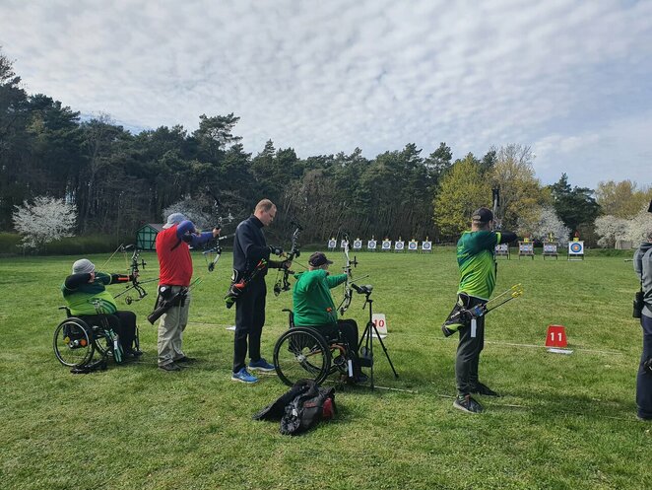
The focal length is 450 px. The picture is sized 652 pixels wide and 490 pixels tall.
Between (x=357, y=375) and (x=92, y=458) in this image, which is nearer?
(x=92, y=458)

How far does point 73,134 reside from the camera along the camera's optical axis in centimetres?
4159

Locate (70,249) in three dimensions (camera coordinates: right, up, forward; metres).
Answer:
(-19.72, -0.38, 34.59)

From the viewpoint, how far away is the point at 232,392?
4.57 metres

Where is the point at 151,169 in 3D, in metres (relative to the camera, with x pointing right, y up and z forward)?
(-18.10, 7.85, 46.44)

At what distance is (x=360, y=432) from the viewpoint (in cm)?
362

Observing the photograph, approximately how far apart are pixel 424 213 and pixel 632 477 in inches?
2311

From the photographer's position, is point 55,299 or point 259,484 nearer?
point 259,484

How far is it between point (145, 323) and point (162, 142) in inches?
1918

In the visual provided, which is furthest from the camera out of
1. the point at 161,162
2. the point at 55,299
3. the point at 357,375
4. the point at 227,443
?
the point at 161,162

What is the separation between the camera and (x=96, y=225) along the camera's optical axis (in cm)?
4512

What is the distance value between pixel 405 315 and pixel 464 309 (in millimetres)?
5127

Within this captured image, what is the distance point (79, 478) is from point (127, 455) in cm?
35

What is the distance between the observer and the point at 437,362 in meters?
5.75

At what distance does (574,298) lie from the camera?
1200 centimetres

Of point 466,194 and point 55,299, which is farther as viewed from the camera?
point 466,194

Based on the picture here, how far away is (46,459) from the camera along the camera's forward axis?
321cm

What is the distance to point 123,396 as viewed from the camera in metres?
4.46

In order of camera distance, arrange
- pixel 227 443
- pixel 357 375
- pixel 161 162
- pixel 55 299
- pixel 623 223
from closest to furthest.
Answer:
pixel 227 443 < pixel 357 375 < pixel 55 299 < pixel 161 162 < pixel 623 223

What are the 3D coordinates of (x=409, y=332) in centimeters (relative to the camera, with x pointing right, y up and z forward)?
(142, -150, 767)

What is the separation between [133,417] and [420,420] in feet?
8.25

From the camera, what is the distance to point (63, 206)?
3803 cm

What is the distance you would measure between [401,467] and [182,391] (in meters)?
2.51
